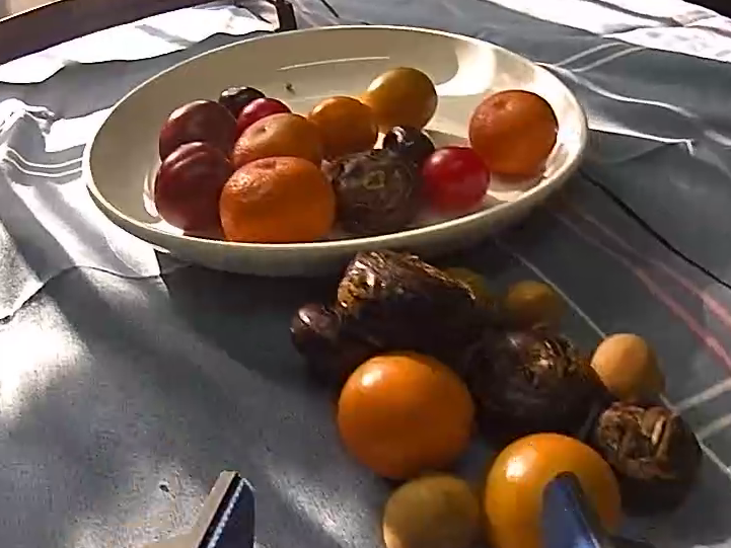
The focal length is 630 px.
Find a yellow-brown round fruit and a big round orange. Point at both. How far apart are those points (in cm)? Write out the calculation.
Yellow-brown round fruit: at (433, 516), depth ≈ 15.4 cm
Big round orange: at (405, 415), depth ≈ 16.8 cm
Difference in the image plane ≈ 2.5 cm
Depth difference = 16.8 - 15.4 = 1.4 cm
Straight-line distance = sqrt(difference in the image plane^2 + depth difference^2) = sqrt(2.5^2 + 1.4^2) = 2.9 cm
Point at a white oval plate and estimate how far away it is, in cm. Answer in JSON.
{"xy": [303, 67], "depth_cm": 38.6}
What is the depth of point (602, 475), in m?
0.153
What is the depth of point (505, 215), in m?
0.229
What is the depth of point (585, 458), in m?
0.153
